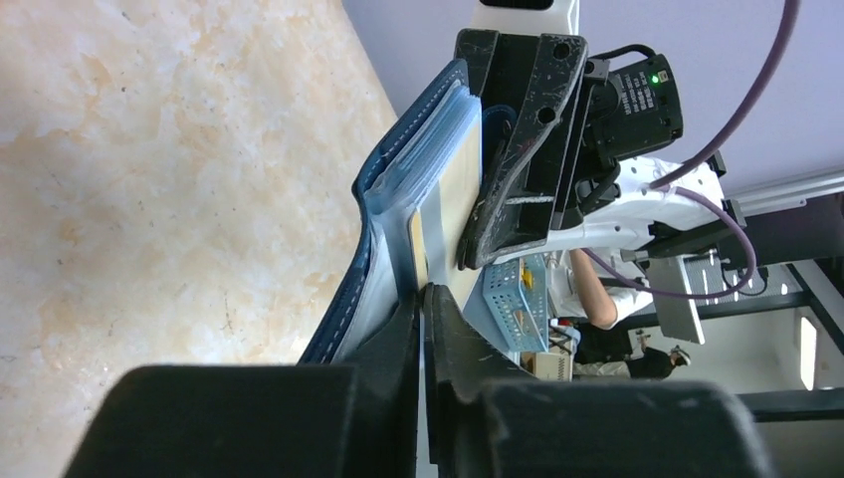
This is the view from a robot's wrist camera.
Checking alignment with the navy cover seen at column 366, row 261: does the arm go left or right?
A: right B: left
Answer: B
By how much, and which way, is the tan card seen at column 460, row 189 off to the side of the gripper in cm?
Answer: Right by 1.1 cm.
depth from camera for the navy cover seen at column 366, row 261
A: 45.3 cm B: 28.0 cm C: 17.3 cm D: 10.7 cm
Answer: D
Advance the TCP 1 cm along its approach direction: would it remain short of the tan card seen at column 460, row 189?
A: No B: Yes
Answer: B
